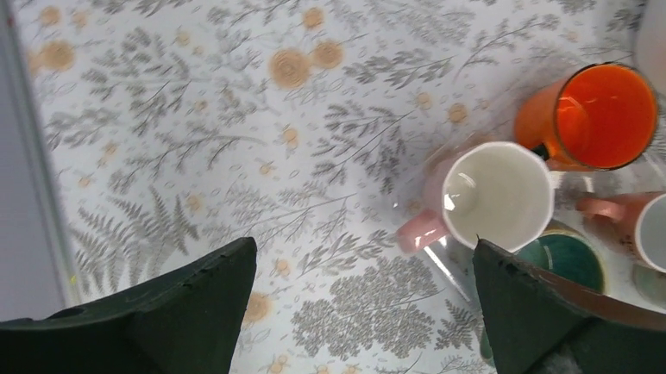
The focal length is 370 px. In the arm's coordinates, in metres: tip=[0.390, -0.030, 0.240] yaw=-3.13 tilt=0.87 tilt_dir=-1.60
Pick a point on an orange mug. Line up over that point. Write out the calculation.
Orange mug: pixel (587, 119)
Spot straight below the gripper: (353, 215)
Gap right in the picture ~ 0.235 m
Gap up in the picture ~ 0.096 m
Picture right, in the arm's axes = (cos(yaw), sin(yaw)) = (cos(-3.13), sin(-3.13)) = (-1.000, -0.012)
Picture up, in the arm's axes = (-sin(yaw), cos(yaw)) = (0.012, -1.000)
Move = gap right * picture right + gap up * picture up = 0.235 * (-1.000, -0.012) + 0.096 * (0.012, -1.000) = (-0.234, -0.099) m
Target = tip + move = (0.390, -0.030) + (-0.234, -0.099) = (0.156, -0.129) m
Distance to move = sqrt((-0.234)**2 + (-0.099)**2) = 0.254 m
Lined up already (within 0.02 m)? 0.254 >= 0.02, so no
